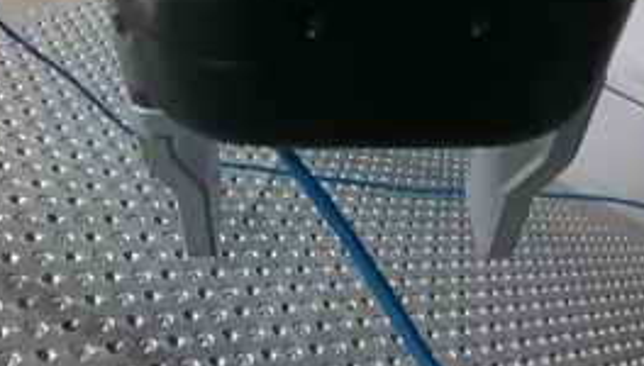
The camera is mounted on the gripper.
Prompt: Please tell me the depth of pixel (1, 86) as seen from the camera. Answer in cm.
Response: Around 43.2 cm

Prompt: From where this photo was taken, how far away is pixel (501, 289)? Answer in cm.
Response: Around 49.7 cm

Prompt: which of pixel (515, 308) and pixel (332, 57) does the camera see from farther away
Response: Pixel (515, 308)

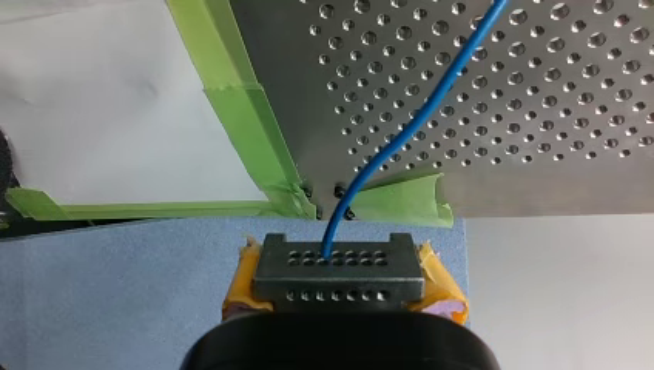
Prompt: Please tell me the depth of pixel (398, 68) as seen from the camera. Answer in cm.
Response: Around 28.5 cm

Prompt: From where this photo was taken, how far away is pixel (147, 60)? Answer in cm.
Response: Around 31.5 cm

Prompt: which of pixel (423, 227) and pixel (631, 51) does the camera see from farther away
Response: Pixel (423, 227)

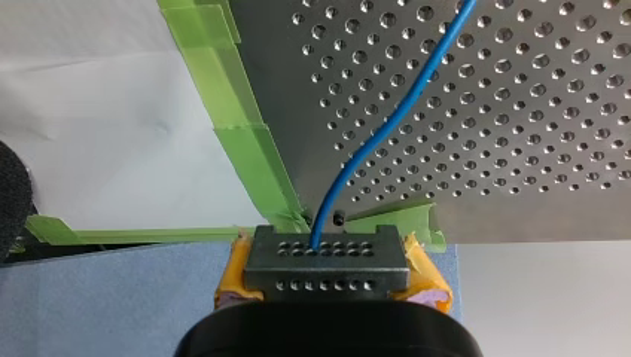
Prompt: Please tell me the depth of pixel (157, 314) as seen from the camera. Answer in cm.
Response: Around 52.8 cm

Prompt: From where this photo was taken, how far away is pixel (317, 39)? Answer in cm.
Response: Around 26.8 cm

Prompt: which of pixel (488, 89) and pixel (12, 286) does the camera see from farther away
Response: Pixel (12, 286)

